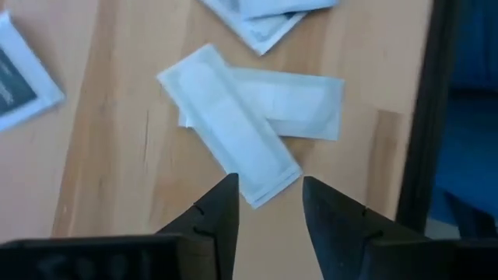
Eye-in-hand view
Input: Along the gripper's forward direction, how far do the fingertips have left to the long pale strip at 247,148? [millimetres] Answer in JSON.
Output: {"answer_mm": 31}
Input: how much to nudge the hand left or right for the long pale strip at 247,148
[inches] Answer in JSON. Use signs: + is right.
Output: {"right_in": -0.5}
